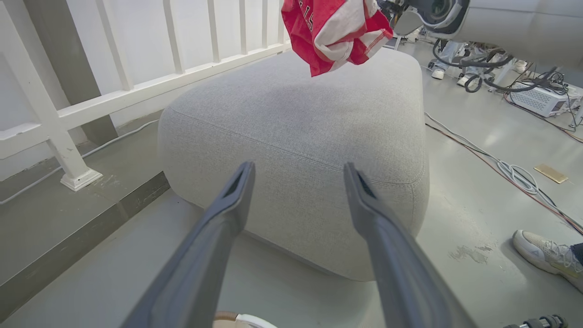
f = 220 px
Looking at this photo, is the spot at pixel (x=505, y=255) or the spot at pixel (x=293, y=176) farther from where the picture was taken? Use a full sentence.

Given the spot at pixel (x=505, y=255) and the spot at pixel (x=293, y=176), the farther one from the lens is the spot at pixel (x=505, y=255).

